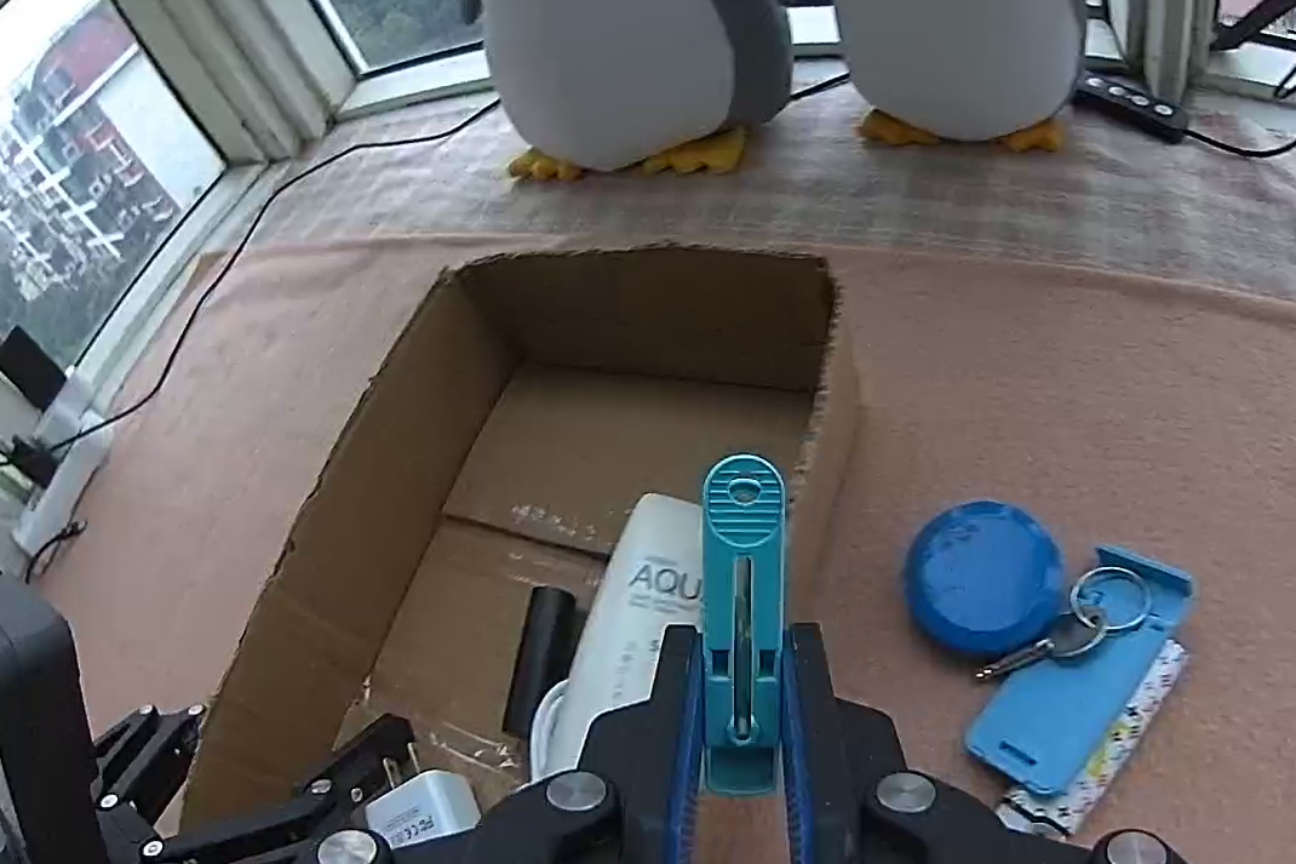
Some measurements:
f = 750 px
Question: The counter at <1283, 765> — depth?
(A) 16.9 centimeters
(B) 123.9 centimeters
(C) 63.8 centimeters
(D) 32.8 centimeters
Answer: (A)

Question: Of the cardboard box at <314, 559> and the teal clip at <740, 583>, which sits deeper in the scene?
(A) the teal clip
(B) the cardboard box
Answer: (B)

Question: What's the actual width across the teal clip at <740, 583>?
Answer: 1.3 centimeters

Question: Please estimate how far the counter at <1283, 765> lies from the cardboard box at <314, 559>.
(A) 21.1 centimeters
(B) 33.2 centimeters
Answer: (B)

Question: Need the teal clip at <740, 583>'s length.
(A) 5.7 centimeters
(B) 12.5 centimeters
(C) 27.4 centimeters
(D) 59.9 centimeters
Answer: (A)

